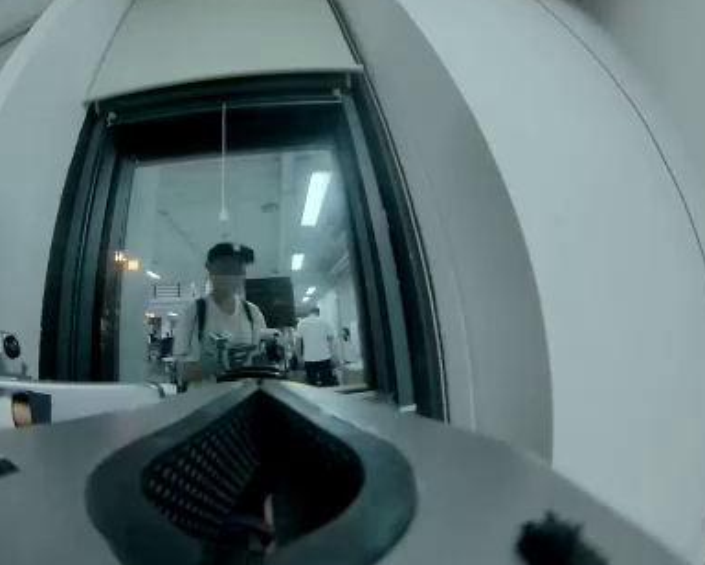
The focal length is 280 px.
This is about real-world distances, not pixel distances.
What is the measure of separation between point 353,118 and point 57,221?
73.6 cm

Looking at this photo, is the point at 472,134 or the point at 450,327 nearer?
the point at 472,134

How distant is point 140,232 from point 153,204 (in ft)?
0.309

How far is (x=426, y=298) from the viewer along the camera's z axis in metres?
0.525

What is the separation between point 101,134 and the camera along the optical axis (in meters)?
0.447

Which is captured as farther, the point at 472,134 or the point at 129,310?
the point at 129,310

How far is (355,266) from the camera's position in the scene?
680mm

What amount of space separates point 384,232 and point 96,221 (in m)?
0.668

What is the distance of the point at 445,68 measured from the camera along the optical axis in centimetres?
37.6

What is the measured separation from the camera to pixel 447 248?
484mm

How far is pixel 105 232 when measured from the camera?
1.643 feet

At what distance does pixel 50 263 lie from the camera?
341 millimetres

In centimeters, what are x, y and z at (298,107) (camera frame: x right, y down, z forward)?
(-11.6, -44.7, 61.7)

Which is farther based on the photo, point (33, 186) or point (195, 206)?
point (195, 206)

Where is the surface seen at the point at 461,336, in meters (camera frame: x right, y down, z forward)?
(0.177, 0.088, 0.464)

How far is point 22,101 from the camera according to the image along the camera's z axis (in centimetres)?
20.5

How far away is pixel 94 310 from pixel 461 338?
75.2 cm

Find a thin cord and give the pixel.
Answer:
(224, 160)
